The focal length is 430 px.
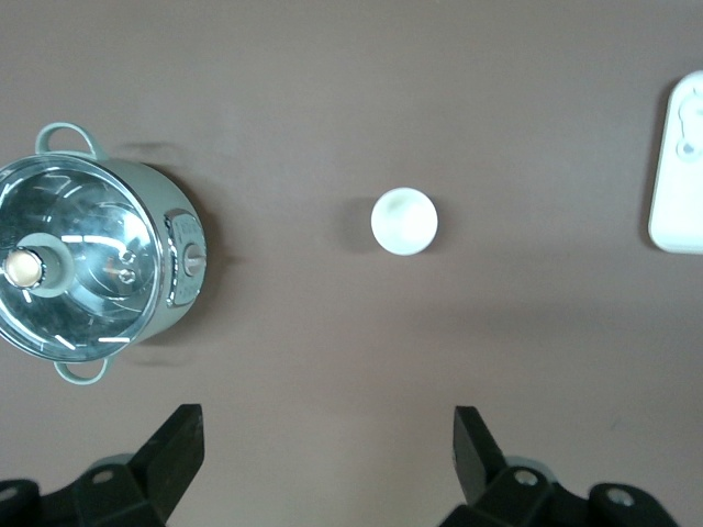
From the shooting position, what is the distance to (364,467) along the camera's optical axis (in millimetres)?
639

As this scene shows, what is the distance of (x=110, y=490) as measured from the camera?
0.100 meters

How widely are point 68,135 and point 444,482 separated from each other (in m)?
0.741

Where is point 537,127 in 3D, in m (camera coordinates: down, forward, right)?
(-0.184, 0.553, 0.239)

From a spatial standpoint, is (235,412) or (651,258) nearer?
(651,258)

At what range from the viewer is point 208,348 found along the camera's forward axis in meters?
0.630

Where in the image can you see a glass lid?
(93, 269)

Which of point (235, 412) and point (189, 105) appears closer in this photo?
point (189, 105)

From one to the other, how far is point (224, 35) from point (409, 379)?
536 mm

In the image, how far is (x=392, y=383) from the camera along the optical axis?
617 mm

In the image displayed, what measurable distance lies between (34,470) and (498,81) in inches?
35.81

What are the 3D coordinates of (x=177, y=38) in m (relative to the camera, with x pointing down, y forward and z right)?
(-0.309, 0.568, -0.239)

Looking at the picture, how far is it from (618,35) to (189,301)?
646 millimetres

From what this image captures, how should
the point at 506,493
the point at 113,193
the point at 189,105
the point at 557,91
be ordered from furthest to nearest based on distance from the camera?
the point at 189,105 > the point at 557,91 > the point at 113,193 > the point at 506,493

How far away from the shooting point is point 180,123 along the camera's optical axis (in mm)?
584

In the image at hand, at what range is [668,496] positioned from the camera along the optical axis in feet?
2.007

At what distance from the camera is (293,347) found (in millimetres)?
620

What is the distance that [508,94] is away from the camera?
550mm
